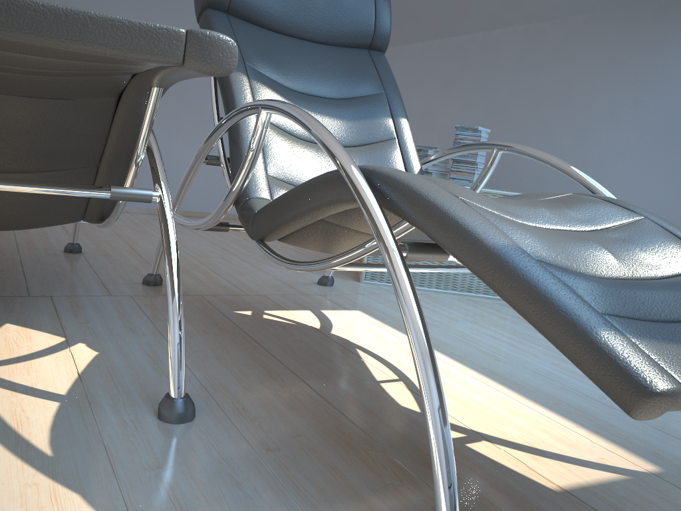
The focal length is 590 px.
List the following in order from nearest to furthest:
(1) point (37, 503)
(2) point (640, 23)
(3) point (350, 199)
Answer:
(1) point (37, 503), (3) point (350, 199), (2) point (640, 23)

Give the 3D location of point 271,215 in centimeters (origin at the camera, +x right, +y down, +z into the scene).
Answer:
(-17, -10, 141)

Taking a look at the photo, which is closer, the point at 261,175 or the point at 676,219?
the point at 261,175

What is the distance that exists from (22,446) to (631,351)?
969mm

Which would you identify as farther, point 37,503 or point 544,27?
point 544,27

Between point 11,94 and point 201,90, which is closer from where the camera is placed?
point 11,94

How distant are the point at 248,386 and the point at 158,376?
21cm

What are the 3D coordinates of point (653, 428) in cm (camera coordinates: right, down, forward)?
(77, 43, 146)

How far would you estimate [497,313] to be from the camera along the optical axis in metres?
2.51

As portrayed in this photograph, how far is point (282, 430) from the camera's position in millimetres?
1196

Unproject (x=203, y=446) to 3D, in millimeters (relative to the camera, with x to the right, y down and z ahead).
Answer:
(-255, 354, 1094)

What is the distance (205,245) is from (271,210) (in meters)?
1.96

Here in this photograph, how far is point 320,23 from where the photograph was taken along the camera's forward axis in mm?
2102

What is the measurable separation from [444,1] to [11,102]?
3238 mm

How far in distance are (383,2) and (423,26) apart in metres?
2.16

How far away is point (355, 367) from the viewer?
1.62 meters

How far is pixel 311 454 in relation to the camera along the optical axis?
3.65ft

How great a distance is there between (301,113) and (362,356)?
796mm

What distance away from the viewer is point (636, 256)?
1.08 metres

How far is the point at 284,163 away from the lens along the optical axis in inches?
68.3

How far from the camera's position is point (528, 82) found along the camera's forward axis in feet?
11.6

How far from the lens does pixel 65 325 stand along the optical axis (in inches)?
65.2

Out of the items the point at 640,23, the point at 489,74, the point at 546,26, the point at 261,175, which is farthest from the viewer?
the point at 489,74
